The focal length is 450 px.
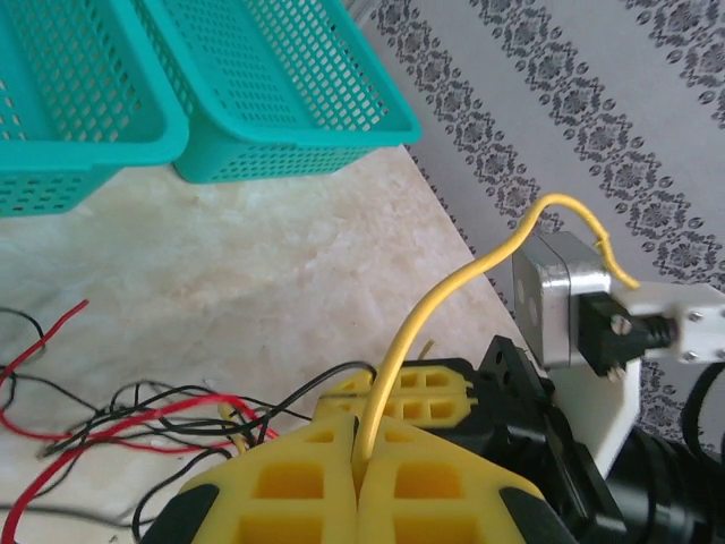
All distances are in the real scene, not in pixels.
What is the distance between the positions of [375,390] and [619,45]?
64.0 centimetres

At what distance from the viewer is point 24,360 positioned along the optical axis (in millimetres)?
241

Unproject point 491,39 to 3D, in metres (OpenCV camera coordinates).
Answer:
(0.194, -0.338, 0.631)

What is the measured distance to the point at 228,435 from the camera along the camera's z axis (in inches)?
11.32

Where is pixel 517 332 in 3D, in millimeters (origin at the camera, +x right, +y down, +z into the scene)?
(221, 77, 605)

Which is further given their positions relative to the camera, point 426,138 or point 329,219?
point 426,138

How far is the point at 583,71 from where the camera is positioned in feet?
1.86

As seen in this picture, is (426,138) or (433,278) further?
(426,138)

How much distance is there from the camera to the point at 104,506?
9.18 inches

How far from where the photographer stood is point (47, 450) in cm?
22.9

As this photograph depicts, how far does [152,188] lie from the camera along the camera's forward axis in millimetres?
348

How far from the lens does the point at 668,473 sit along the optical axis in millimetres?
176

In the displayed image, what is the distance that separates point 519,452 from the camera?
160 mm

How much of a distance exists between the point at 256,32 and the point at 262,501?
1.936ft

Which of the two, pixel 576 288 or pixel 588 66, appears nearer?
pixel 576 288

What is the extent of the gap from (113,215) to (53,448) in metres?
0.16

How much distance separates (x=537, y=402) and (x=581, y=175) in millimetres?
513
